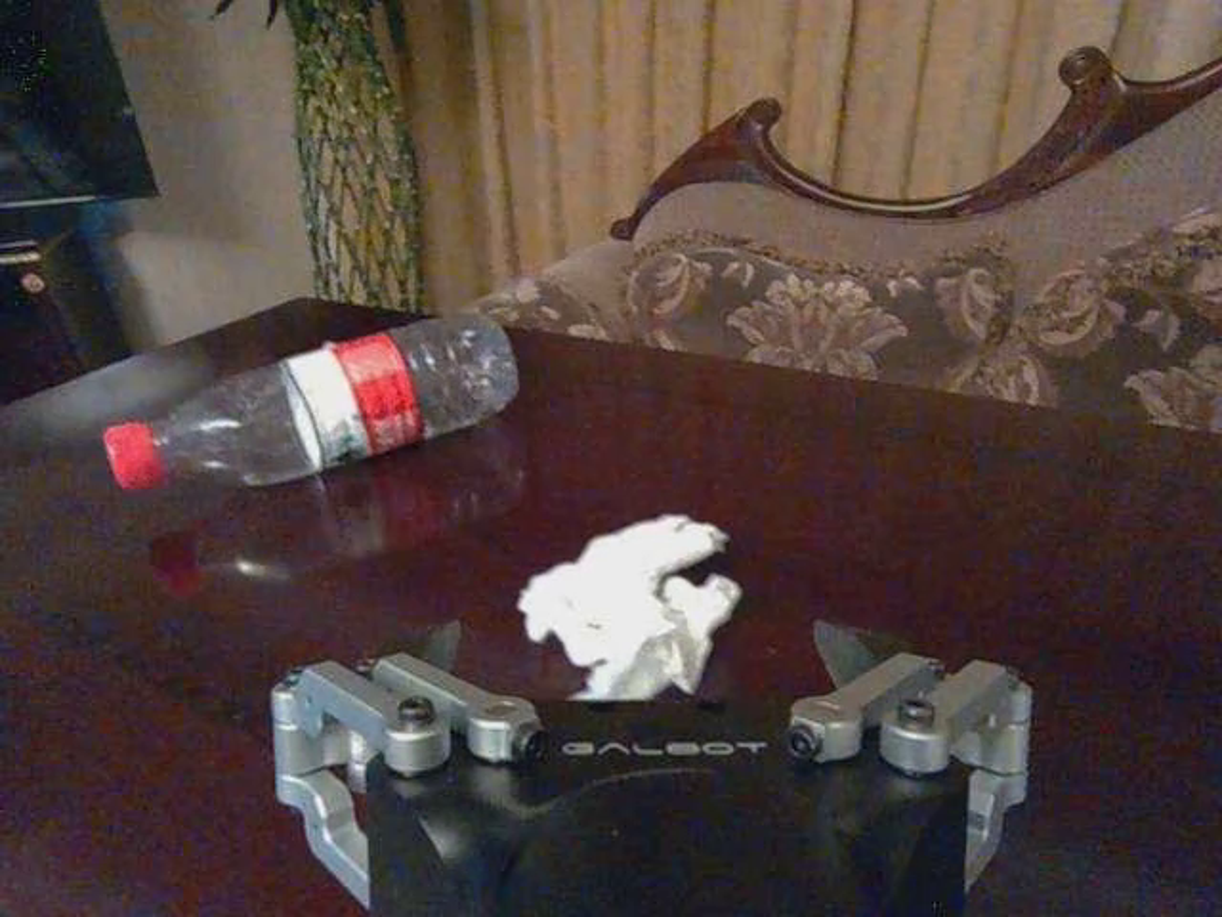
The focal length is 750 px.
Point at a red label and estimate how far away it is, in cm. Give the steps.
Location: (371, 362)
Opposite edges: (362, 338), (402, 443)
Size in pixels = √((402 − 362)² + (443 − 338)²) = 112 px
Real size ≈ 5.9 cm
Depth = focal length × real size ÷ size in pixels = 750 × 5.9 ÷ 112 = 39.5 cm
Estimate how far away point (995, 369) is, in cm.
127.1
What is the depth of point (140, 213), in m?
2.226
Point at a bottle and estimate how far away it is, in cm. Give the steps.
Location: (333, 405)
Opposite edges: (295, 357), (329, 466)
Size in pixels = √((329 − 295)² + (466 − 357)²) = 114 px
Real size ≈ 5.8 cm
Depth = focal length × real size ÷ size in pixels = 750 × 5.8 ÷ 114 = 38.2 cm
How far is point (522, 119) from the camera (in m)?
2.315
